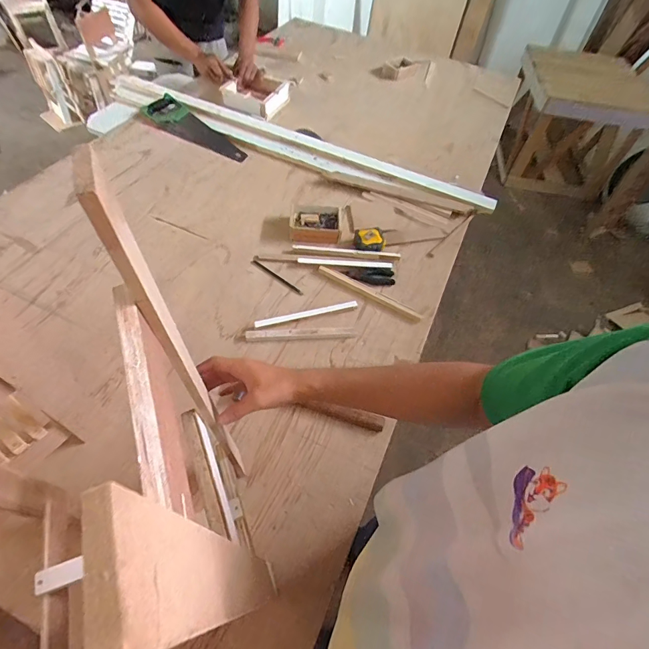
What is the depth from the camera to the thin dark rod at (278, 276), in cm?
96.3
